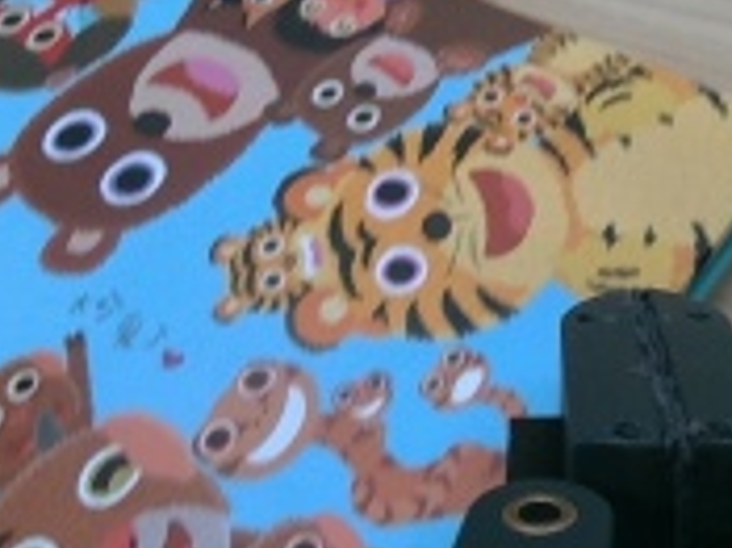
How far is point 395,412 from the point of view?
4.93 inches

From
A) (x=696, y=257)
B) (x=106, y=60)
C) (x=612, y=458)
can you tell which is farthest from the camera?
(x=106, y=60)

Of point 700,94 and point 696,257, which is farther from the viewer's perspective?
point 700,94

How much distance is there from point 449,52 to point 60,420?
87 mm

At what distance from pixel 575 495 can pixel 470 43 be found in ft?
0.37

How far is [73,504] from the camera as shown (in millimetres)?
131

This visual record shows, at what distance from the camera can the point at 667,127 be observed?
0.14 meters

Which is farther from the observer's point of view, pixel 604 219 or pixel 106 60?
pixel 106 60

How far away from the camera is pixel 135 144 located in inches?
6.75

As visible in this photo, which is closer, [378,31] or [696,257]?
[696,257]

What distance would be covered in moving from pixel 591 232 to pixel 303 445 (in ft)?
0.17

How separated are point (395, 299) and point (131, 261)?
0.04m

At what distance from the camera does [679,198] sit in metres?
0.13

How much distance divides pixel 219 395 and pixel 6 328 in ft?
0.13

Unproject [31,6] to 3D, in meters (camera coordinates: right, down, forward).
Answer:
(-0.066, -0.054, 0.205)

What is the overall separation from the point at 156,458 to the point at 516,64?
3.40 inches

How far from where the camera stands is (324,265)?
14.4 centimetres

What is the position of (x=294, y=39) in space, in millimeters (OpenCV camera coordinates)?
(-12, -43, 178)

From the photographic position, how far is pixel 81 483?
5.23 inches

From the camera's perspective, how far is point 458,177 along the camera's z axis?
0.15 m

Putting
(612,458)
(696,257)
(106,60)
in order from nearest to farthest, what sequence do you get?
(612,458) < (696,257) < (106,60)

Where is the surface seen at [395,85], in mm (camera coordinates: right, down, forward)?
(6, -33, 163)

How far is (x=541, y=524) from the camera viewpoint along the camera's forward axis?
0.228ft
